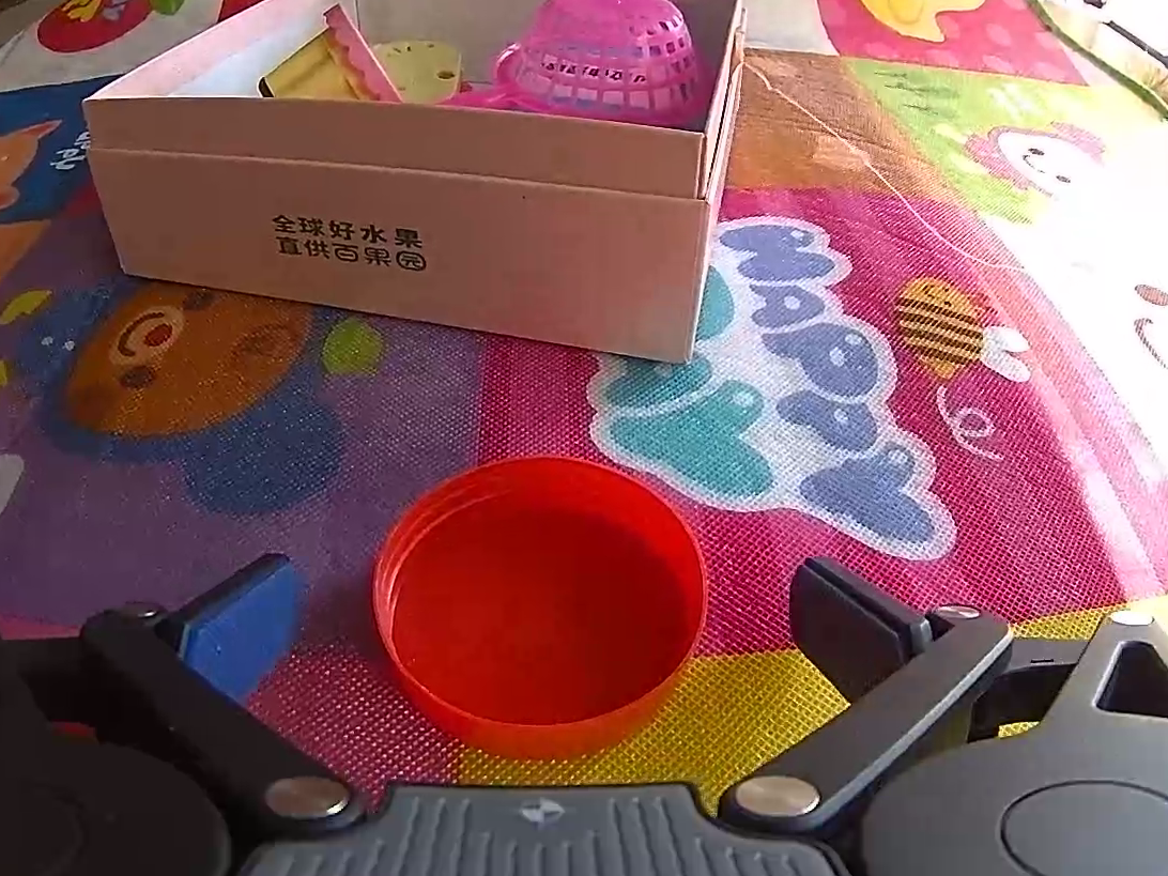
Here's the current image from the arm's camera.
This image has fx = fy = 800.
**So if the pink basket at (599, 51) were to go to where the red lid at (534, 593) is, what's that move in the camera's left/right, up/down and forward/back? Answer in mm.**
Left 21 mm, down 149 mm, back 110 mm

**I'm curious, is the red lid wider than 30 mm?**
Yes

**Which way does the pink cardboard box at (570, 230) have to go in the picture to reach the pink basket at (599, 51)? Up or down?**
Up

